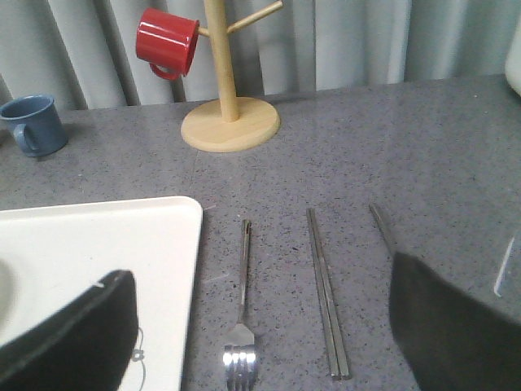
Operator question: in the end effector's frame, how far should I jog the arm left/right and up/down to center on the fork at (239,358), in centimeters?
It's 1.9 cm left and 16.7 cm down in the gripper's frame.
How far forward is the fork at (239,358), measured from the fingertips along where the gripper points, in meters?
Still 0.151 m.
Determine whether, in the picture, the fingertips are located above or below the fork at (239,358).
In the picture, the fingertips are above the fork at (239,358).
